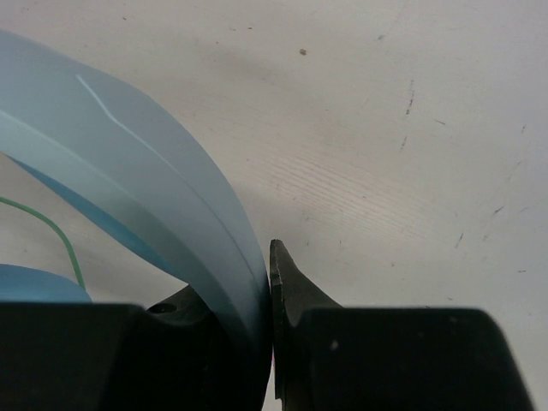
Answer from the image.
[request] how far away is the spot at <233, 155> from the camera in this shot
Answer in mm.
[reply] 321 millimeters
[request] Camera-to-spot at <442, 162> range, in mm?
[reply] 310 millimeters
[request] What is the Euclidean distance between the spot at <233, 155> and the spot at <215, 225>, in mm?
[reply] 254 millimeters
